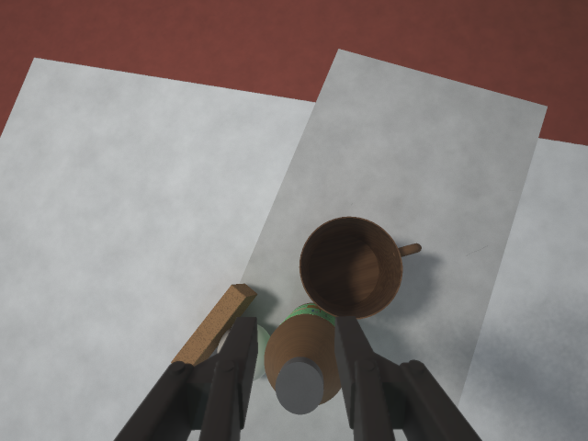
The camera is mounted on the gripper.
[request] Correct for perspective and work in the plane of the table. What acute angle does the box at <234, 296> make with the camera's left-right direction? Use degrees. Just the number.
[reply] 52
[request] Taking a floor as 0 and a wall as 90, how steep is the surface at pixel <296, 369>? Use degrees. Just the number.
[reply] 0
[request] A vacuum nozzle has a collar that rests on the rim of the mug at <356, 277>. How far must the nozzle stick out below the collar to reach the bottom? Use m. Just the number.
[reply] 0.106
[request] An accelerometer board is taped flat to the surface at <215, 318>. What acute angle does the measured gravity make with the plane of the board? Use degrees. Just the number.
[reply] 90
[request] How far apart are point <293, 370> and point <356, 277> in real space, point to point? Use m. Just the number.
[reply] 0.220
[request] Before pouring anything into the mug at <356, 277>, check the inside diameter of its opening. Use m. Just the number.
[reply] 0.096
